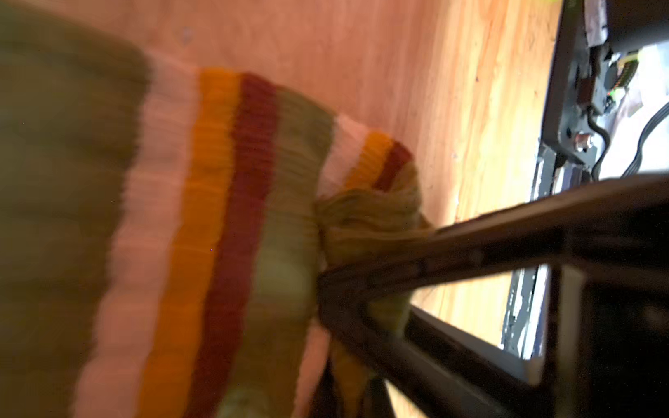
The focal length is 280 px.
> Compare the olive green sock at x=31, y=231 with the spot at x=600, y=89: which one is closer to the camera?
olive green sock at x=31, y=231
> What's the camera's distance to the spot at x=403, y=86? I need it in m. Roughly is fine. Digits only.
0.11
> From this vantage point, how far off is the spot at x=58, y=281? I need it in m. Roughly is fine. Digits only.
0.06
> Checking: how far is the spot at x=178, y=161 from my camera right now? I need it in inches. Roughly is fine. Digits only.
3
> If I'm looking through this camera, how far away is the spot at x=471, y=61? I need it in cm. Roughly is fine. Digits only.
13
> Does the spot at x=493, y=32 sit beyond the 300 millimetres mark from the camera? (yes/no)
no
